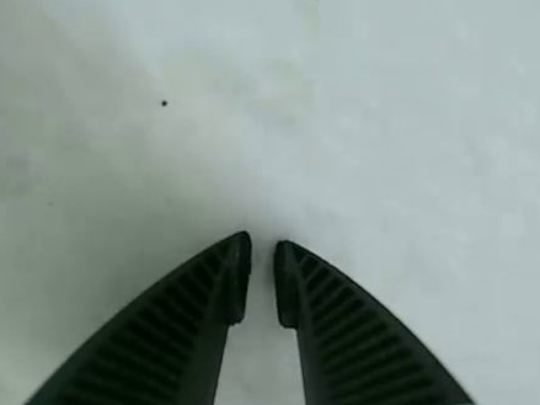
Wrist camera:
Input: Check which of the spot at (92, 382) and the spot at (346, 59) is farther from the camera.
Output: the spot at (346, 59)
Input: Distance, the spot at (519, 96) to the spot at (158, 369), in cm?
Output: around 9.8 centimetres
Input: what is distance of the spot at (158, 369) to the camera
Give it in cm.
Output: around 9.6 centimetres
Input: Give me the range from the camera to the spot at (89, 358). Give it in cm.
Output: around 9.6 centimetres
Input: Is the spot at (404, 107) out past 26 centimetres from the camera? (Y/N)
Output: N
